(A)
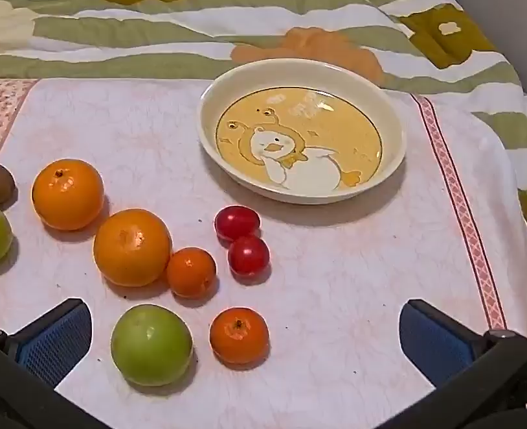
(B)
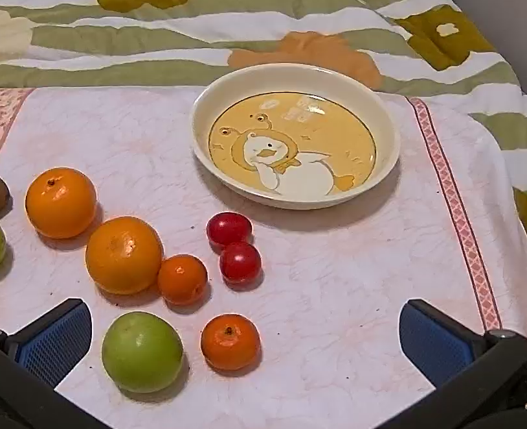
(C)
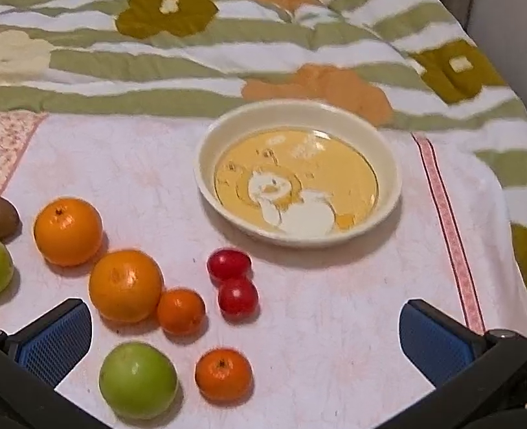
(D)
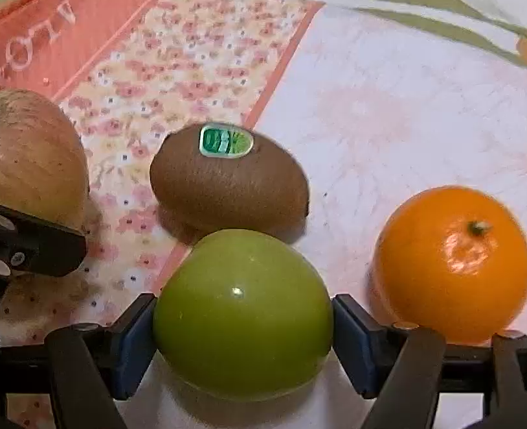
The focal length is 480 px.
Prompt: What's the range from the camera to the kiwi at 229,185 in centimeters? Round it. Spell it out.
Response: eighteen centimetres

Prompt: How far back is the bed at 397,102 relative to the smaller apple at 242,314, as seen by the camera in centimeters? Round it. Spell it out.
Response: fourteen centimetres

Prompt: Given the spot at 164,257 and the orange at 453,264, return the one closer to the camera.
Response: the orange at 453,264

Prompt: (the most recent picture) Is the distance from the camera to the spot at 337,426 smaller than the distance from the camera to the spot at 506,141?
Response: yes

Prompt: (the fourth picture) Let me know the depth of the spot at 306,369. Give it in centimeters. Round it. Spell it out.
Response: twelve centimetres

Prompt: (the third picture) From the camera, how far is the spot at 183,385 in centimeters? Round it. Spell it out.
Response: thirty-three centimetres

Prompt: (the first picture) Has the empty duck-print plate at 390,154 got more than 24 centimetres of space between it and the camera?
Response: yes

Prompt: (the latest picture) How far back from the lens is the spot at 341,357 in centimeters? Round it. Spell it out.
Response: twelve centimetres

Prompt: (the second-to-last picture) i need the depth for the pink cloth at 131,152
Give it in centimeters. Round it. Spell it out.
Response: fifty centimetres

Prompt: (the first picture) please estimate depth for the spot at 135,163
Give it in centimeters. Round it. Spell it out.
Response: forty-four centimetres

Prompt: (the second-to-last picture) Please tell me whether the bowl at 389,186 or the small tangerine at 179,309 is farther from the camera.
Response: the bowl

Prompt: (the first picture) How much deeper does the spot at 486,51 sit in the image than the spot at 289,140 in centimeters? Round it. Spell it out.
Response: forty-one centimetres

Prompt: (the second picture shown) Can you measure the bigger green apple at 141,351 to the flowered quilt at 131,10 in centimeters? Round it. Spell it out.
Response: eighty-nine centimetres

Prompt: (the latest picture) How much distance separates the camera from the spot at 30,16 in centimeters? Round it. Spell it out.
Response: twenty-six centimetres

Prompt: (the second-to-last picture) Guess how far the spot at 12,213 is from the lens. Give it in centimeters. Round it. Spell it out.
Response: forty-one centimetres

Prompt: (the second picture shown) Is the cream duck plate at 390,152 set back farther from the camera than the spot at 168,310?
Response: yes

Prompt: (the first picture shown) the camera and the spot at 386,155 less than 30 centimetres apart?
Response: no

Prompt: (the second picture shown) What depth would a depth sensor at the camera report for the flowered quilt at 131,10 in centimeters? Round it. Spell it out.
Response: ninety-seven centimetres

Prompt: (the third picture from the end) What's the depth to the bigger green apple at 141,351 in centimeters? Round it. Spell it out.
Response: twenty-eight centimetres

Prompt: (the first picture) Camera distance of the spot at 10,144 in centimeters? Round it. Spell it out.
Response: forty-four centimetres

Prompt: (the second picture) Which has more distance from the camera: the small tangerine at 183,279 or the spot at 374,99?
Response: the spot at 374,99

